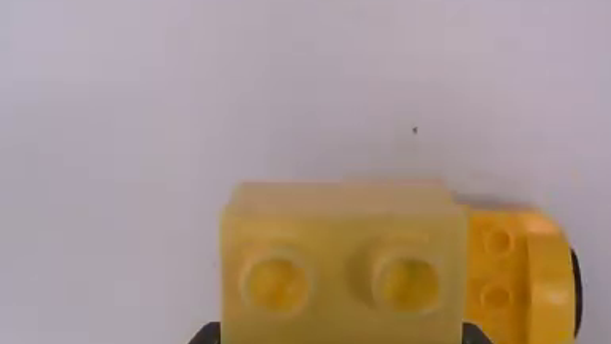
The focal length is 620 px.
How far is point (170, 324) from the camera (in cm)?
21.5
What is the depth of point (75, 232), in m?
0.221
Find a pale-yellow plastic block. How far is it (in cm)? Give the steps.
Location: (343, 275)
Edge pixels: (222, 332), (459, 332)
Size in the image = 459 - 222 = 237 px
Actual size ≈ 3.3 cm
Distance = focal length * actual size / size in the image = 620 * 3.3 / 237 = 8.6 cm
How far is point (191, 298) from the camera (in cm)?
21.4
